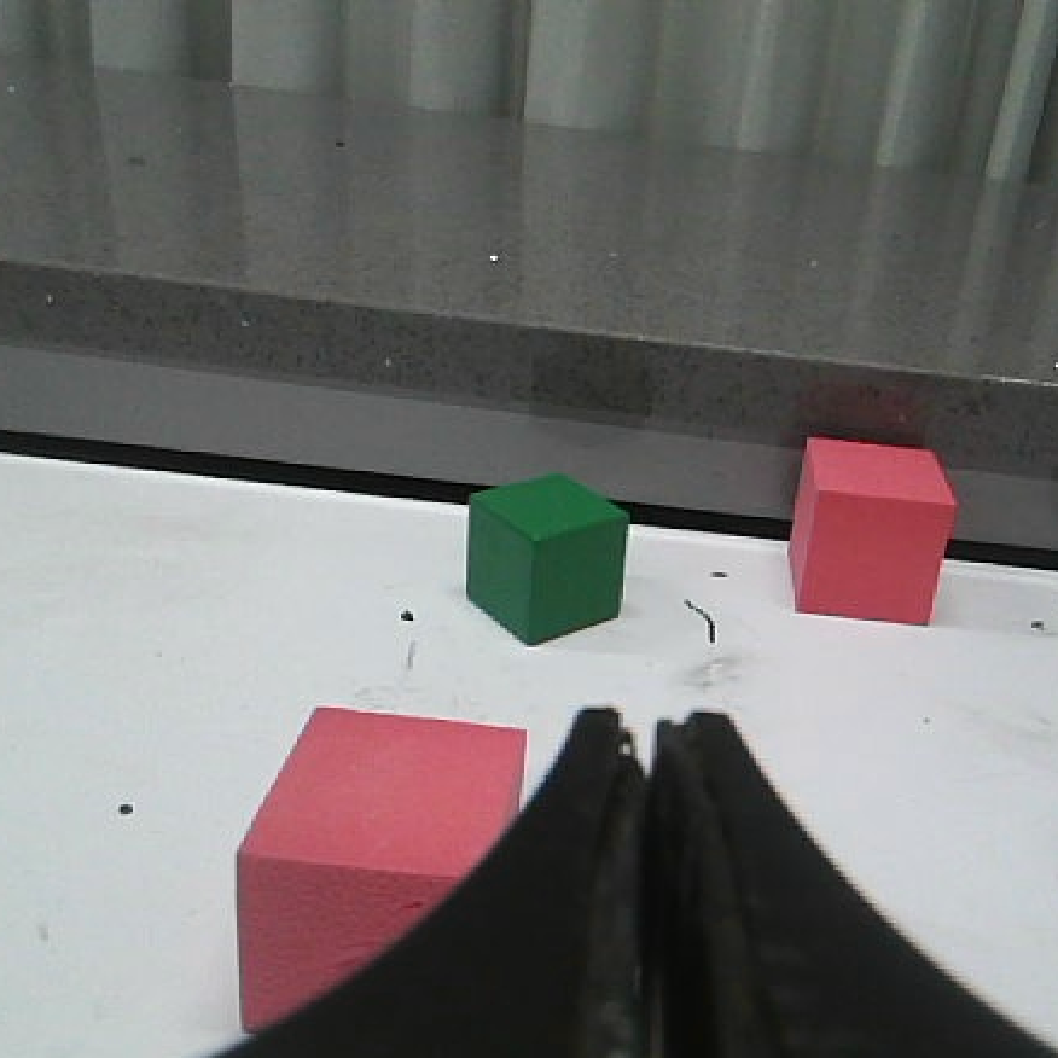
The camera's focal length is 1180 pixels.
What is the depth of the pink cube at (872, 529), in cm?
54.2
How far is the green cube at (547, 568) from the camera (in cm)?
49.8
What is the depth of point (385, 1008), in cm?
6.7
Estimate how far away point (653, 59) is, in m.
1.093
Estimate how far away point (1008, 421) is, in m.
0.553
